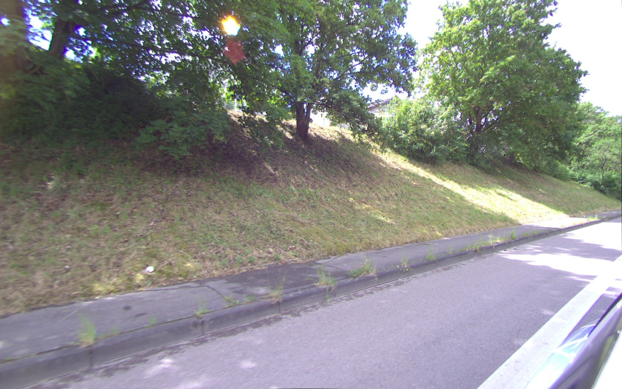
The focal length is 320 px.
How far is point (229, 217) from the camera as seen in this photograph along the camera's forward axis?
7094 mm

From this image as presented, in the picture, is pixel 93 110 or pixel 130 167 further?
pixel 93 110

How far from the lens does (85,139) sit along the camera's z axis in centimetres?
824

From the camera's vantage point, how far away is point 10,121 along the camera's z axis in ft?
24.0

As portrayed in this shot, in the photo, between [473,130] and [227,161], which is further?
[473,130]

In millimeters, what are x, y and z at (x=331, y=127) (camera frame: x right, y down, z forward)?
(1429, -3510, 18615)

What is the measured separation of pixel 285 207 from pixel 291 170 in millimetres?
3309

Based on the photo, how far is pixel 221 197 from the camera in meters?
7.97

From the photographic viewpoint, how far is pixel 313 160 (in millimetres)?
13288

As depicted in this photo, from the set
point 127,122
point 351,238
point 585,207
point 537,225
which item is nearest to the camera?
point 351,238

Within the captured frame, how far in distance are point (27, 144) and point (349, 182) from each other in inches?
378

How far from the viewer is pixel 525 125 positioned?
29.3 metres

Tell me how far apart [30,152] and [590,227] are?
67.3 feet

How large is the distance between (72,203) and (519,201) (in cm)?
2131

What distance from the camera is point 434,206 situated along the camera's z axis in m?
13.0

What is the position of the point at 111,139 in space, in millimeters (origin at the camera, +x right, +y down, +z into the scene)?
(-5339, -1351, 8815)

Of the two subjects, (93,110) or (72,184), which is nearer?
(72,184)

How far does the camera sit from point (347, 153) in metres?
16.0

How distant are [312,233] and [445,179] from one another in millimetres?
13907

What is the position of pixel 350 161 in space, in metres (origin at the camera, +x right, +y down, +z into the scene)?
(2.01, -1.31, 14.95)

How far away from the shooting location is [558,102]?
24.0m

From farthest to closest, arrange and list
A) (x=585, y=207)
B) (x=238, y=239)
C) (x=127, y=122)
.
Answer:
(x=585, y=207)
(x=127, y=122)
(x=238, y=239)

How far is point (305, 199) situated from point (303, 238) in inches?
111
